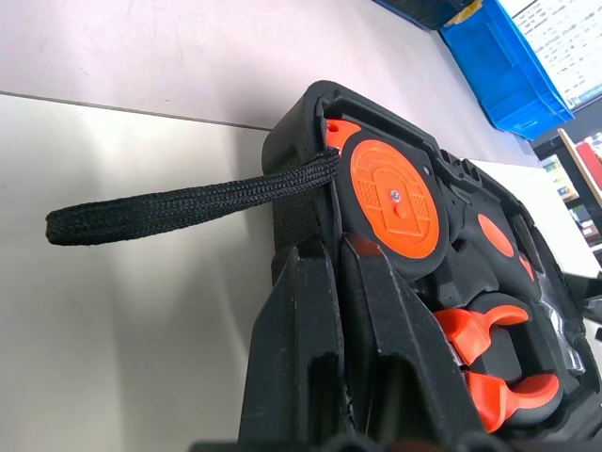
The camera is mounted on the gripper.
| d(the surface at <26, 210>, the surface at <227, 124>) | 3 in |
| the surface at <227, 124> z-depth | 6 in |
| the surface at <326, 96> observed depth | 5 in |
